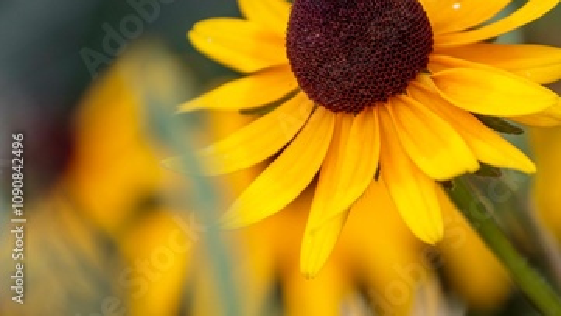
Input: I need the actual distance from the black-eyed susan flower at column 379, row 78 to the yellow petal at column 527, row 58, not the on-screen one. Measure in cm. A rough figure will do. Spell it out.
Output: Two centimetres.
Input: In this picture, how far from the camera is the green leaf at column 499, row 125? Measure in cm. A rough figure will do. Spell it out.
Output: Twenty-five centimetres.
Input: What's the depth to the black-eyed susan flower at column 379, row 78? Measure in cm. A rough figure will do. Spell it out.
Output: Twenty-five centimetres.
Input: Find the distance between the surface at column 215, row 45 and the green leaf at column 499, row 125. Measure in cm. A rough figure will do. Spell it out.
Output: Four centimetres.
